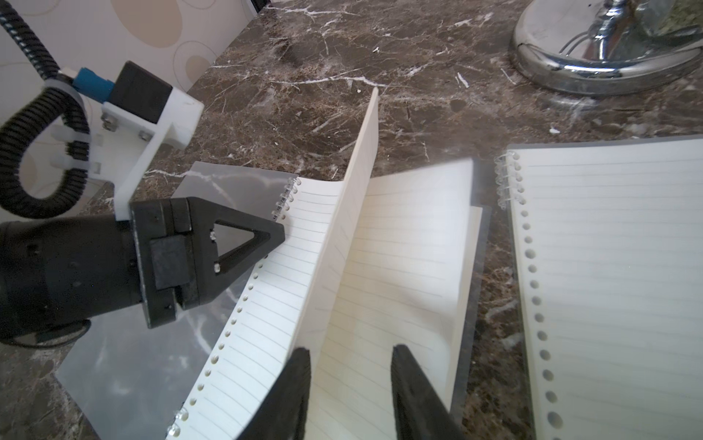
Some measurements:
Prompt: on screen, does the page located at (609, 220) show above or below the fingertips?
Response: The page located at (609, 220) appears above the fingertips in the photo.

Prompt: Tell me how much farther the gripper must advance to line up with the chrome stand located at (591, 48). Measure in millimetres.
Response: 183 millimetres more.

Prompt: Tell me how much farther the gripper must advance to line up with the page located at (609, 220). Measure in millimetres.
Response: 82 millimetres more.

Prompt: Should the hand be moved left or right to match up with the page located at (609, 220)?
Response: Right.

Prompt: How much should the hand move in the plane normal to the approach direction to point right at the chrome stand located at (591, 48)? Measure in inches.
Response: The gripper should go 8.0 inches to the right and 4.5 inches up.

